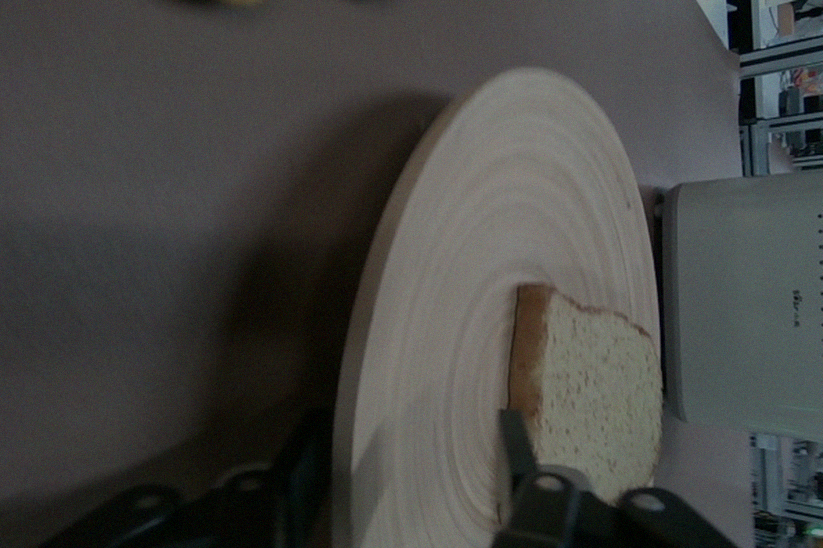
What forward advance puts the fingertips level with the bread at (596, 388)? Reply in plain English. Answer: Looks like 119 millimetres.
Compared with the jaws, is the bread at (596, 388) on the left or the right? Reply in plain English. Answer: right
